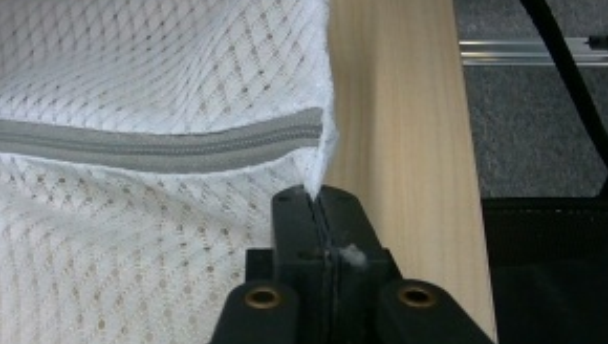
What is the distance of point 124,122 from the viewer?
16.0 cm

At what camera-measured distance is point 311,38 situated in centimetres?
14.9

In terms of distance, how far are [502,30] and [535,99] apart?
0.656ft

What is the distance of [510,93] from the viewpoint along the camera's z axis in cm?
97.3

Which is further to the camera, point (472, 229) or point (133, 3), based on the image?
point (133, 3)

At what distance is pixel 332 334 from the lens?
0.256 ft

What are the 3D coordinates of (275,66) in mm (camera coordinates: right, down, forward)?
(-10, -35, 151)

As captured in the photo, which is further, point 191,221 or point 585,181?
point 585,181

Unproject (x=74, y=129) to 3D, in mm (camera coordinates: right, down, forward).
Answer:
(-84, -16, 160)

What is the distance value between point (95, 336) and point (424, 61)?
154 mm

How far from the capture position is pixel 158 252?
0.124 meters

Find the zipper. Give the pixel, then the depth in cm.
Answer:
[91,139], 15.7 cm

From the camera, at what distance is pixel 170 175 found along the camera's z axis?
0.137 m

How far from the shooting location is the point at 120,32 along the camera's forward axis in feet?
0.593

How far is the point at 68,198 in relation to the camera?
14.6 cm

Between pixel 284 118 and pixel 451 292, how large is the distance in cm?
7.2

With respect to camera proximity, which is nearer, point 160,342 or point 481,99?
point 160,342

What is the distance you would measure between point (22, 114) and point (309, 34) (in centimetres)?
11.3
